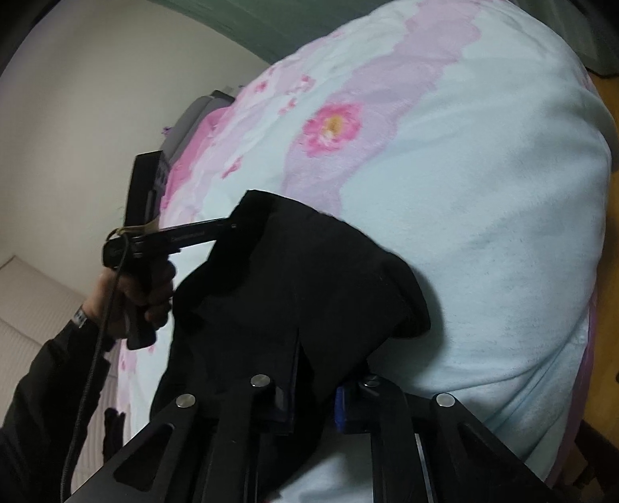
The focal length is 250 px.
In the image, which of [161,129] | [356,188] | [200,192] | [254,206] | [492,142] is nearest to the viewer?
[492,142]

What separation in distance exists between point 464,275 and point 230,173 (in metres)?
0.40

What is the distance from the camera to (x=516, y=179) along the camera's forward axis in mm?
84

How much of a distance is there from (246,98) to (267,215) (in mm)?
714

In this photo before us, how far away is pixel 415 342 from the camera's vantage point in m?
0.09

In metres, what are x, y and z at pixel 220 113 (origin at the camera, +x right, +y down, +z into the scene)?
(-0.540, -0.852, 1.267)

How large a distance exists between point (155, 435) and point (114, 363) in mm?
2235

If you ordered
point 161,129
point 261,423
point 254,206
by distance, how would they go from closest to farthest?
point 261,423 → point 254,206 → point 161,129

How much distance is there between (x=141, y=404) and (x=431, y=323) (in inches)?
24.28

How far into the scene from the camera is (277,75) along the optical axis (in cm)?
53.5

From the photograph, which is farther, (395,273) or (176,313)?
(176,313)

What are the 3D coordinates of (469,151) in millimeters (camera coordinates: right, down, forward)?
(89, -58, 109)

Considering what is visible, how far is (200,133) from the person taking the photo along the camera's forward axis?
52.45 inches

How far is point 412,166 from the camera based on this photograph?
0.448 feet

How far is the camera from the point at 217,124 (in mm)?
1131

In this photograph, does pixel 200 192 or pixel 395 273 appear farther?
pixel 200 192

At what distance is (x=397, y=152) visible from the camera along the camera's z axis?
15.3cm

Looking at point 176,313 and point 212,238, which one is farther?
point 176,313

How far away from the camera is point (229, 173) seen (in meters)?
0.41

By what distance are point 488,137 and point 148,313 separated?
0.33 meters

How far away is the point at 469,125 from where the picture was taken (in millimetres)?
116

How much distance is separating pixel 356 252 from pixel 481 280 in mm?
67

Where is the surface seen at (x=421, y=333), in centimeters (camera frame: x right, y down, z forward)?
(4.6, 3.3, 8.9)
